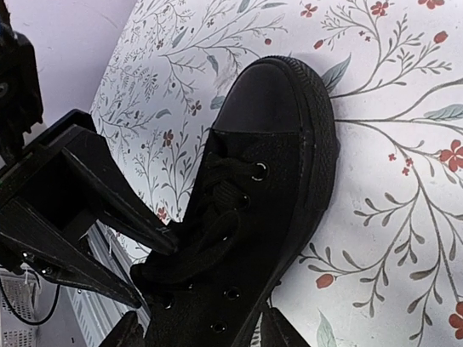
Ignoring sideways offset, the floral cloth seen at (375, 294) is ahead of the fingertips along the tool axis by 15 millimetres.
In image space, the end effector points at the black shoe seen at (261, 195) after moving up.
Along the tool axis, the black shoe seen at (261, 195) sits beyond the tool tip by 52 millimetres.
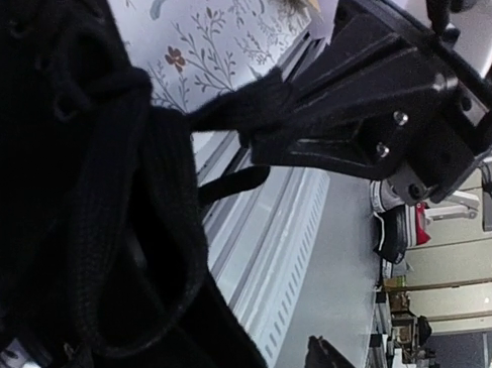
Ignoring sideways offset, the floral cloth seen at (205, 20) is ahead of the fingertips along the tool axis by 220 millimetres.
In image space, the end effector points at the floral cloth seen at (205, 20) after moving up.
